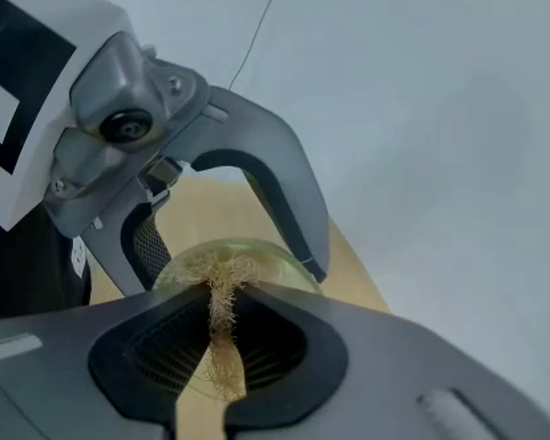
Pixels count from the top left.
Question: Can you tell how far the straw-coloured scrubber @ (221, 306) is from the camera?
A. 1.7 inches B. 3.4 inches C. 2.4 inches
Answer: B.

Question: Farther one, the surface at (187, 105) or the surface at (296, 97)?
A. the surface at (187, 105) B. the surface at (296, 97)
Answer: B.

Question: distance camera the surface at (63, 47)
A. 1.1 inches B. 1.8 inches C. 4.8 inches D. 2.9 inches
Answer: A.

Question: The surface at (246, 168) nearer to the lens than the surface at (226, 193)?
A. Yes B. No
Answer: A.

